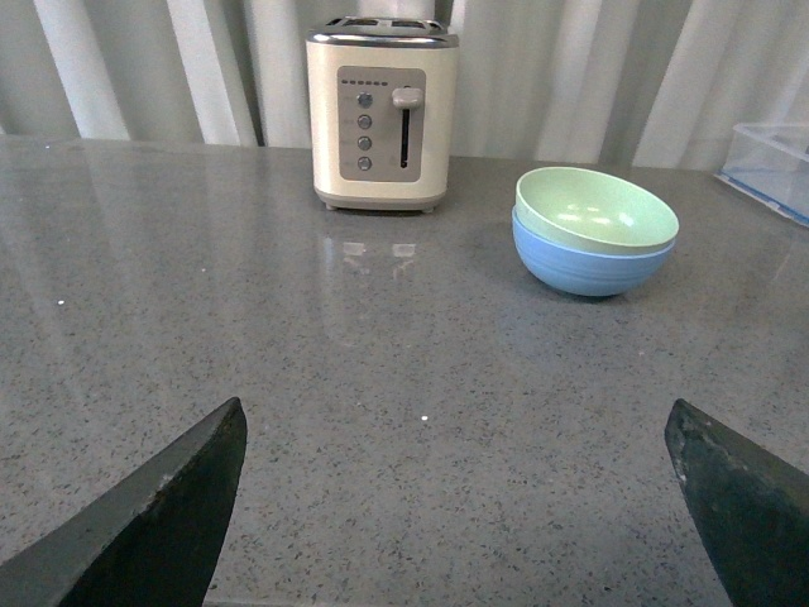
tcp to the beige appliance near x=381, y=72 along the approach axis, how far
0.447 m
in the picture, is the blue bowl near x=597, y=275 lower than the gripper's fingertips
no
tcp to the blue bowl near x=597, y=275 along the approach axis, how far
0.276 m
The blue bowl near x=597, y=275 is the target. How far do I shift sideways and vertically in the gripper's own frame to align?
0.142 m right / 0.103 m down
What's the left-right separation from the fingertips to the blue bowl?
0.142 m right
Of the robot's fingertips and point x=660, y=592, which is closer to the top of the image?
the robot's fingertips
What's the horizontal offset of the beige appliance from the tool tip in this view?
0.030 m left
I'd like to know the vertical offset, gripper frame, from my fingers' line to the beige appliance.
0.027 m up
